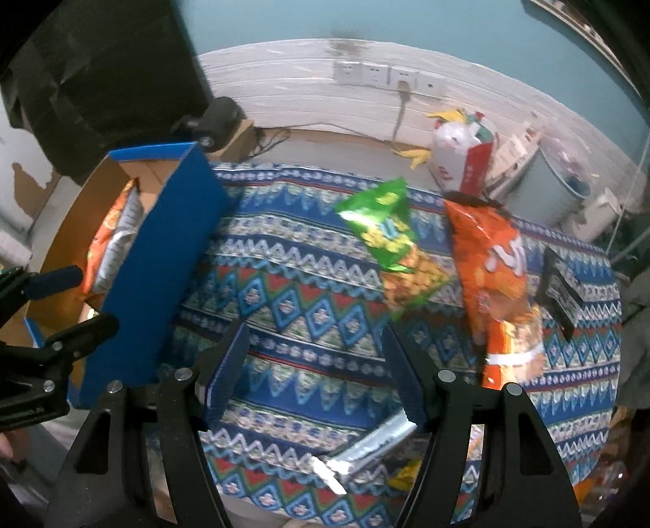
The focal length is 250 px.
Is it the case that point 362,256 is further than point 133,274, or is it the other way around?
point 362,256

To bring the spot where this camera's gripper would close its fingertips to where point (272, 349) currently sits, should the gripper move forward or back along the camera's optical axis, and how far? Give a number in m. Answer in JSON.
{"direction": "forward", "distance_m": 0.103}

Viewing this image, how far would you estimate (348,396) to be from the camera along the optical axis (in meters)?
0.218

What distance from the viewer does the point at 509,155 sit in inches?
21.85

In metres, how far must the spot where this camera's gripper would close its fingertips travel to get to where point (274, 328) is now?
0.121

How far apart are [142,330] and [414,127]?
89.7 cm

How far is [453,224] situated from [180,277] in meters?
0.298

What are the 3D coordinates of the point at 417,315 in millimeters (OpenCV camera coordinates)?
(109, 56, 247)

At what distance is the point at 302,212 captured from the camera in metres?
0.287

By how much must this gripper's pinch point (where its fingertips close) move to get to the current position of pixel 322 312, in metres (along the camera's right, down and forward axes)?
(0.007, 0.014, 0.121)

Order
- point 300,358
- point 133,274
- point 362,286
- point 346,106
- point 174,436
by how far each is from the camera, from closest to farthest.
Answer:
point 174,436
point 133,274
point 300,358
point 362,286
point 346,106

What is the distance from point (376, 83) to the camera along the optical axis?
61.0cm

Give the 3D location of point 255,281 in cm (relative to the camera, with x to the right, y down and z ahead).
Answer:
(-6.1, 1.9, 25.3)

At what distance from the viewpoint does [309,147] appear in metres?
0.869

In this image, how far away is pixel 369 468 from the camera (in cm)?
17.7

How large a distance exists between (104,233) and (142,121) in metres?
0.604

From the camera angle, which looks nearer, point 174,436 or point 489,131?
point 174,436

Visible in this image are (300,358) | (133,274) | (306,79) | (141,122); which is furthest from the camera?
(306,79)

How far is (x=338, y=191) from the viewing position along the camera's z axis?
0.292 meters

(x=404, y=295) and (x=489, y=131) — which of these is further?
(x=489, y=131)

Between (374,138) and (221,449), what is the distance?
0.953 metres

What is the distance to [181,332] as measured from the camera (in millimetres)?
258

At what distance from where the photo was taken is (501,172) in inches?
23.45

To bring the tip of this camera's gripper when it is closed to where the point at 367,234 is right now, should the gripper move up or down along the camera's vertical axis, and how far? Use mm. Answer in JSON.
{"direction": "up", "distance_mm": 63}

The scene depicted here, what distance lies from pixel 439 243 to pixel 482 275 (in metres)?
0.075

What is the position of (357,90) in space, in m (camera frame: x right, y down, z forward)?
(0.136, -0.552, 0.657)

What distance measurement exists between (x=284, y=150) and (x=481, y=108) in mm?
721
